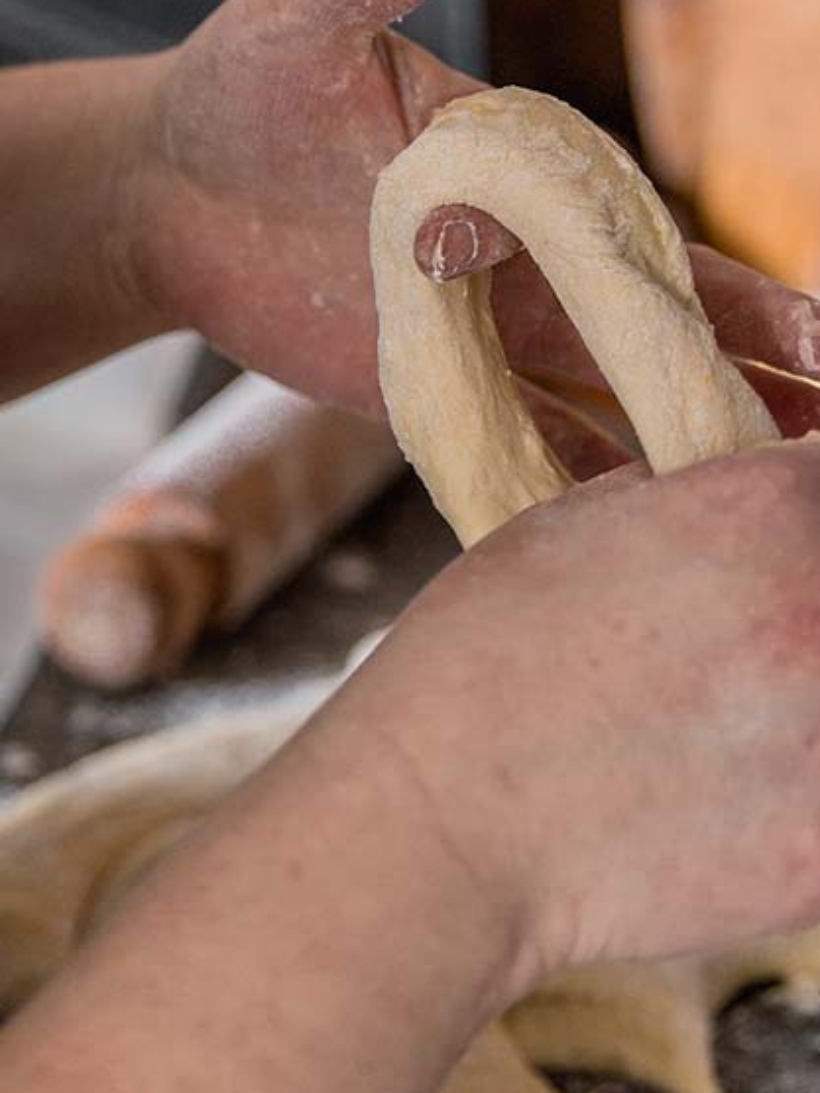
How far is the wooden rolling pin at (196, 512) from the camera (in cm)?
102.7
